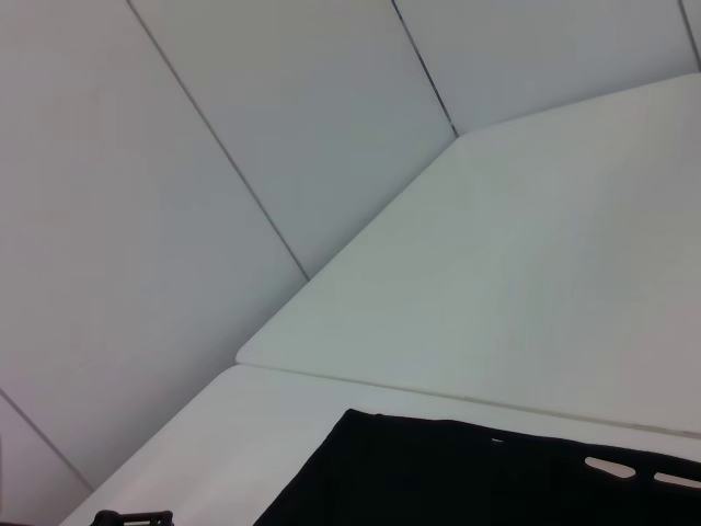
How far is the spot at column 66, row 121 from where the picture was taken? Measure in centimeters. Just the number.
80.1
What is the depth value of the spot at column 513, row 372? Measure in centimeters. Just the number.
55.3
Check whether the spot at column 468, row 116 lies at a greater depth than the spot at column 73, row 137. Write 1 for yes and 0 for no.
1
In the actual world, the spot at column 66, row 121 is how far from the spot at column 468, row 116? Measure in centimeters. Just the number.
64.6
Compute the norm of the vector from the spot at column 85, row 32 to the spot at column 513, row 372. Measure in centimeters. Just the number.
63.8
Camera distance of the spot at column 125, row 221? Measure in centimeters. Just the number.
85.1
